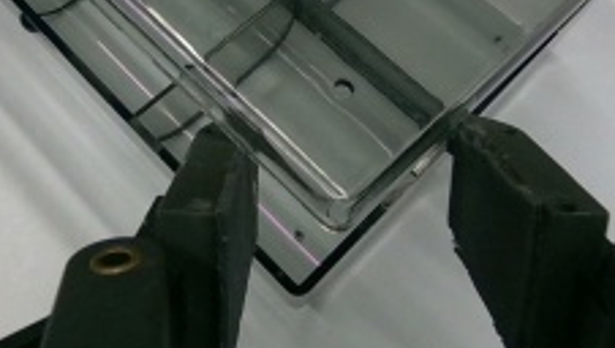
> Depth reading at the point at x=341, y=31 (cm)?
16.4 centimetres
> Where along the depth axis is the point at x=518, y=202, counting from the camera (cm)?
7.7 centimetres
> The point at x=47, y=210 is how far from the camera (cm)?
16.6 centimetres
